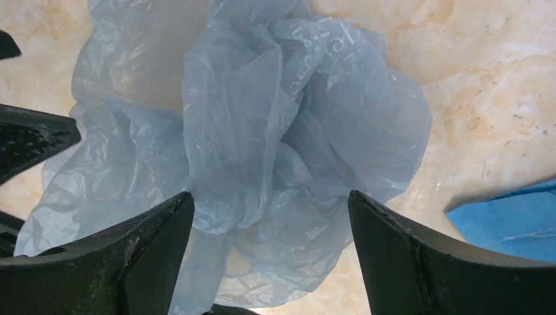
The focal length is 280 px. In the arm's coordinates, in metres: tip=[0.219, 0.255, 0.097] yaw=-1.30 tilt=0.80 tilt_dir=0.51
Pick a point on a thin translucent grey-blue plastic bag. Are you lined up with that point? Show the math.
Thin translucent grey-blue plastic bag: at (301, 127)
Going straight down, the gripper lands at: (270, 198)
Gap right in the image ≈ 0.012 m
Gap up in the image ≈ 0.037 m
Image right, in the arm's axes = (cos(yaw), sin(yaw)) = (cos(-1.30), sin(-1.30)) = (0.267, -0.964)
Image up, in the arm's axes = (-sin(yaw), cos(yaw)) = (0.964, 0.267)
Move = gap right × image right + gap up × image up = 0.012 × (0.267, -0.964) + 0.037 × (0.964, 0.267) = (0.039, -0.002) m
Target = tip + move = (0.219, 0.255) + (0.039, -0.002) = (0.258, 0.253) m
Length of the move = √(0.039² + (-0.002)²) = 0.039 m
Lined up (within 0.02 m)? 0.039 ≥ 0.02, so no
